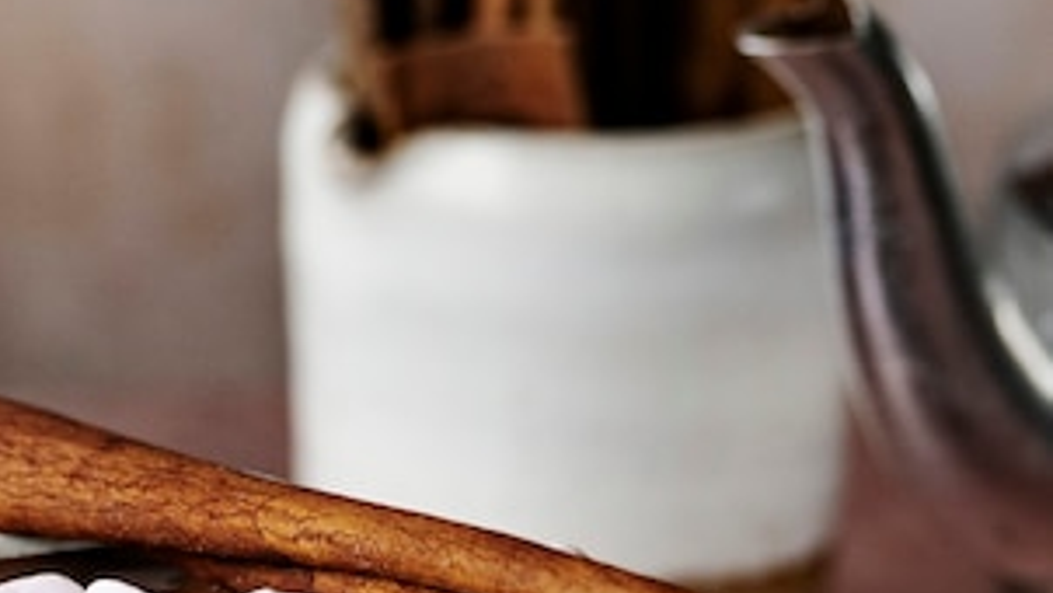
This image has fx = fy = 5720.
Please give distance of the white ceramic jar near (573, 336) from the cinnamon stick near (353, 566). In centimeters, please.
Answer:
20
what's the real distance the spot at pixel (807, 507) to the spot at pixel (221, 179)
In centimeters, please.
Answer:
23
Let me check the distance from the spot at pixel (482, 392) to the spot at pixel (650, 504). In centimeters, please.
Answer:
3
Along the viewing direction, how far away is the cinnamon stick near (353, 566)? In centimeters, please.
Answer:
55
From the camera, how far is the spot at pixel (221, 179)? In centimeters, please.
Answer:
97
